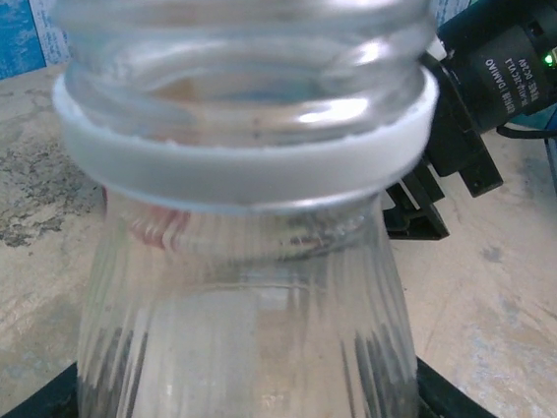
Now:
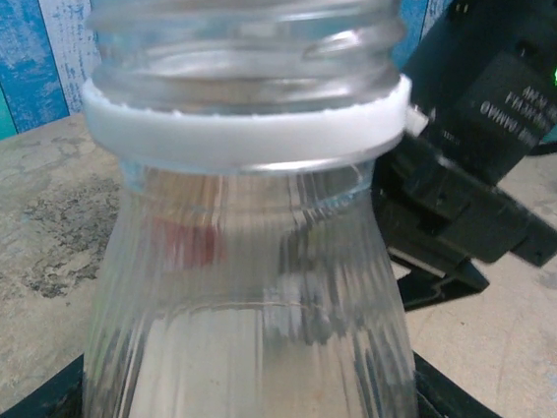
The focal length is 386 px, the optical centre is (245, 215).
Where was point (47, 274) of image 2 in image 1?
[12, 224]
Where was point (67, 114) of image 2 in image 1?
[43, 65]
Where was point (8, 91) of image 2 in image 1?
out of view
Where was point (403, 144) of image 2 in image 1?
moved
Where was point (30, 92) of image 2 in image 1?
[4, 40]
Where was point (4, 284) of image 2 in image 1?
out of view
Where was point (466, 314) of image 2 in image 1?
[411, 281]
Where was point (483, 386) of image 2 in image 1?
[414, 345]
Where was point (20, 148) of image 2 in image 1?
out of view
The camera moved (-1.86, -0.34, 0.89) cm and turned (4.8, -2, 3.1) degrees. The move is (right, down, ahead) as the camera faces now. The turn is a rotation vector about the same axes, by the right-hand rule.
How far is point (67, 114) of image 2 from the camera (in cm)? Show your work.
Match in image 1: (43, 65)
Lens distortion: small
Without the rotation = (43, 65) rotated by (-4.8, 2, -3.1) degrees = (58, 114)
Disparity in x = 58 - 67 = -9 px, too small to triangulate
Depth by eye ~ 63.8 cm
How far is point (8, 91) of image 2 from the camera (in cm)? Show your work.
Match in image 1: out of view, so can't triangulate
Depth by eye ~ 54.5 cm
